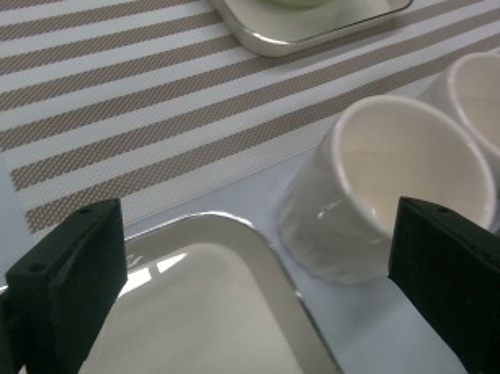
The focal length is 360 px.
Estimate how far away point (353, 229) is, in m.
0.124
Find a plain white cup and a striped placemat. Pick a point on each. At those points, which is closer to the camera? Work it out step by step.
Plain white cup: at (396, 151), depth ≈ 15.2 cm
Striped placemat: at (142, 113), depth ≈ 19.3 cm
Compare the depths: 15.2 < 19.3
Answer: plain white cup
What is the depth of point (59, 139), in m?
0.177
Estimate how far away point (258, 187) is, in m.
0.188
